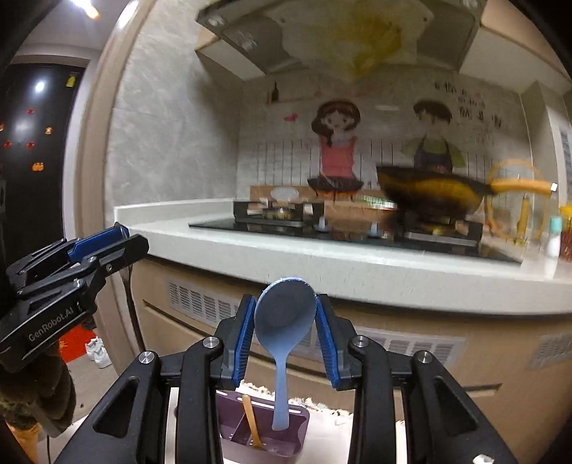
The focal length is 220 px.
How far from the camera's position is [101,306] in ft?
1.408

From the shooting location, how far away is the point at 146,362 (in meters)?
0.063

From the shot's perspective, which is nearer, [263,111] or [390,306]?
[390,306]

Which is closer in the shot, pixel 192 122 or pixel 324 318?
pixel 324 318

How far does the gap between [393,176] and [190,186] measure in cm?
65.2

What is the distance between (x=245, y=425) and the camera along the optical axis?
249 mm

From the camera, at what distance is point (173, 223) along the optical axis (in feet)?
1.754

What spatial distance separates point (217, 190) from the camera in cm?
86.3

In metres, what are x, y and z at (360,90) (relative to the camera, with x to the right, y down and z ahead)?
(0.297, -0.602, 0.679)

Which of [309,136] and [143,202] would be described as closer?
[143,202]

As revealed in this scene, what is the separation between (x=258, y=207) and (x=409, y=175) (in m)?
0.394

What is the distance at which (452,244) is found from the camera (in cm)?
35.2

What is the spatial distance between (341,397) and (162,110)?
0.886m

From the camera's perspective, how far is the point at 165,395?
0.206 feet

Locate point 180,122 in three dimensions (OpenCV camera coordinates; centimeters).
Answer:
(-36.1, -41.5, 61.6)

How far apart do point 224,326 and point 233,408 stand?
28.8 centimetres

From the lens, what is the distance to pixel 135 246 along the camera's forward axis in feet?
0.437

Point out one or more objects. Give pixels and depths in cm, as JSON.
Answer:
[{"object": "purple utensil box", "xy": [264, 428], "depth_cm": 25.8}, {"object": "blue spoon", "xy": [284, 321], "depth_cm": 12.1}, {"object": "wooden utensil", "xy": [250, 418], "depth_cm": 24.9}]
